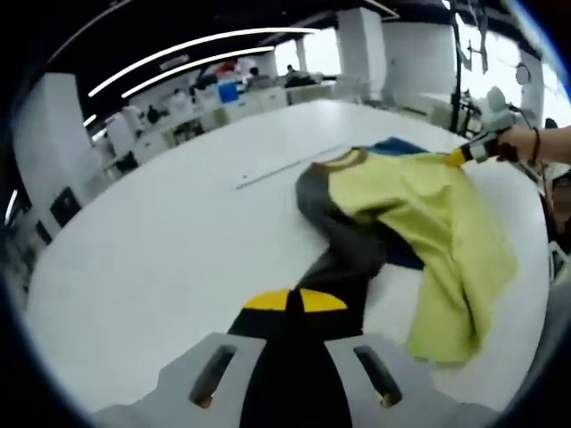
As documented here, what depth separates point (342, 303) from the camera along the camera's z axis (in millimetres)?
90

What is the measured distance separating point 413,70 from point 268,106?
11.890ft

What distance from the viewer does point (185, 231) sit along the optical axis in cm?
27.2

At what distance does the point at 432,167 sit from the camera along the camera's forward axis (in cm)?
28.2

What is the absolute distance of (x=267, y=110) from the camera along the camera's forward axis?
2.064 meters

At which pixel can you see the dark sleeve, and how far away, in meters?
[343,241], 0.168 meters

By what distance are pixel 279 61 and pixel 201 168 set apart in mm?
6511

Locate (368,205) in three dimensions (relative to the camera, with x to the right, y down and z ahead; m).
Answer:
(0.096, -0.005, 0.226)

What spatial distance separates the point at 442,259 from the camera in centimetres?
15.7

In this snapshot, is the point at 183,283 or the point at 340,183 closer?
the point at 183,283

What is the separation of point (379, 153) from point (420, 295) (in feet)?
0.999

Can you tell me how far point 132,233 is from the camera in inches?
11.36

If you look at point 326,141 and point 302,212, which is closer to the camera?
point 302,212

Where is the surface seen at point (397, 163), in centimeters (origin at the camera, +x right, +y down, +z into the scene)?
(20.5, -9.0, 32.4)

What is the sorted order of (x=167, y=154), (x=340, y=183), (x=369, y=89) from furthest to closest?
(x=369, y=89) → (x=167, y=154) → (x=340, y=183)

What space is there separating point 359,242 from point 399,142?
1.088ft

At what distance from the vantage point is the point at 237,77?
473.1 cm

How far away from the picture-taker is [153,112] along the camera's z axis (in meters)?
3.674
